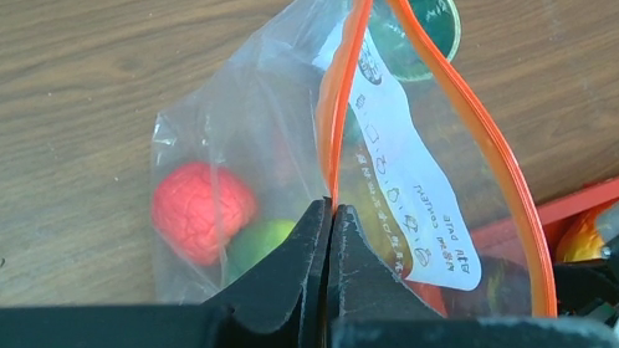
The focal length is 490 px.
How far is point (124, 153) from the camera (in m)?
0.352
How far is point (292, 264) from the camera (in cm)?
9.4
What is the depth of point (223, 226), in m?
0.315
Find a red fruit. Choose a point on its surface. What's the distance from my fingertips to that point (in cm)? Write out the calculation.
Where the fingertips would meet: pixel (334, 213), depth: about 14.8 cm
Red fruit: pixel (205, 210), depth: about 31.7 cm
Forward = object depth - fingertip depth = 31.7 - 14.8 = 16.9 cm
Right of the fingertips: about -9.4 cm
Down from the fingertips: about 2.6 cm
Total distance = sqrt(forward^2 + right^2 + down^2) = sqrt(16.9^2 + (-9.4)^2 + 2.6^2) = 19.5 cm
